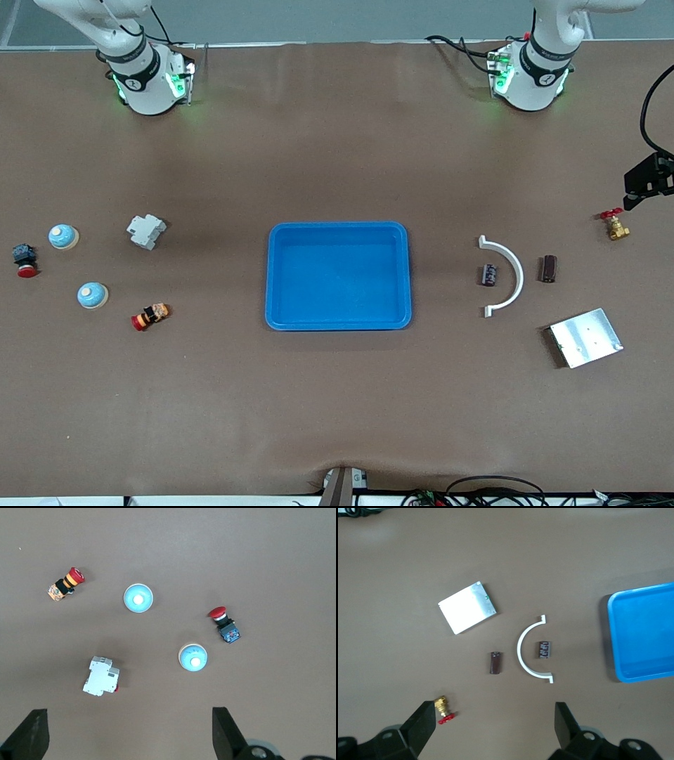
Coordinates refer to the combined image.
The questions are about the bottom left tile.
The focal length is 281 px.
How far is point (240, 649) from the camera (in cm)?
64.2
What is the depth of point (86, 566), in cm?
60.8
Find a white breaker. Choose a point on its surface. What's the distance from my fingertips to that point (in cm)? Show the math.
Where the fingertips would meet: at (129, 713), depth ≈ 16.4 cm
White breaker: at (101, 678), depth ≈ 60.9 cm
Forward = object depth − fingertip depth = 60.9 − 16.4 = 44.5 cm
Right of the fingertips ≈ -9.1 cm
Down from the fingertips ≈ 8.5 cm
Straight-line distance = √(forward² + right² + down²) = √(44.5² + (-9.1)² + 8.5²) = 46.2 cm
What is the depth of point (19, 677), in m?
0.642
